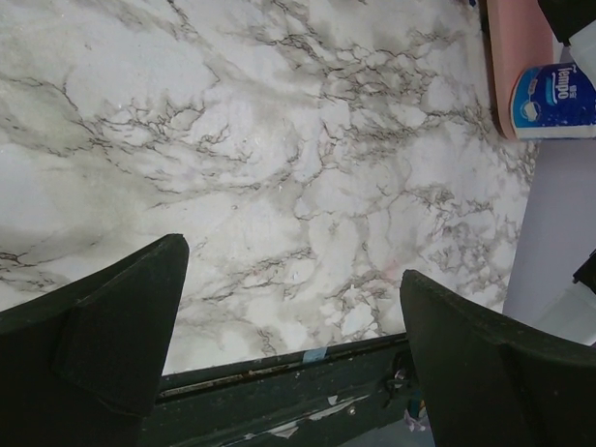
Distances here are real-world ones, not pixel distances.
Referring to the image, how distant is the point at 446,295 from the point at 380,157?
1.165 ft

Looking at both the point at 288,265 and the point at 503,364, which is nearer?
the point at 503,364

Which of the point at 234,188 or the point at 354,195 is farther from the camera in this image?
the point at 354,195

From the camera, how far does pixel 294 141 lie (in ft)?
1.195

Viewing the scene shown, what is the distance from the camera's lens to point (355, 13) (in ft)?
1.259

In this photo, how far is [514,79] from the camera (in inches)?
22.19

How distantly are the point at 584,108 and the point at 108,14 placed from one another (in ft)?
1.851

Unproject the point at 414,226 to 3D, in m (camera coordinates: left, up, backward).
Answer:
(-0.160, -0.005, -0.516)

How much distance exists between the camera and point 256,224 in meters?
0.353

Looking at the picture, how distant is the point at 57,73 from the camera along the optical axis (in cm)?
23.9

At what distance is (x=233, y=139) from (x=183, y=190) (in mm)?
61

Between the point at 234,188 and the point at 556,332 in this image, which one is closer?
the point at 234,188

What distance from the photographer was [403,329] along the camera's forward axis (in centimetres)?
54.6

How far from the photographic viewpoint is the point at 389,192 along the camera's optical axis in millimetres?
469

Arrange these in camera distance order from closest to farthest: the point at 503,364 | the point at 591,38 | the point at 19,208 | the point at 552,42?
the point at 503,364
the point at 19,208
the point at 591,38
the point at 552,42

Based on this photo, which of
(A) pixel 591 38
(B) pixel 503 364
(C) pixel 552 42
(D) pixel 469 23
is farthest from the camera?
(C) pixel 552 42

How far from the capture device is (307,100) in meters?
0.365

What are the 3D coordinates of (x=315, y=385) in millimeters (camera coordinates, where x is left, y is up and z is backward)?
(-22, -193, -447)

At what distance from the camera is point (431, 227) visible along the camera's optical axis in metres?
0.544

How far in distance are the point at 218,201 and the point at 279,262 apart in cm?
9.3

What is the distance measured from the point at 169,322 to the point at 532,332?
0.368 ft

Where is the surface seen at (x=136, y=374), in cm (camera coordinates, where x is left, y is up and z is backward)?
(4.6, -4.3, -10.8)

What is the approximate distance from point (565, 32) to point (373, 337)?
1.262ft
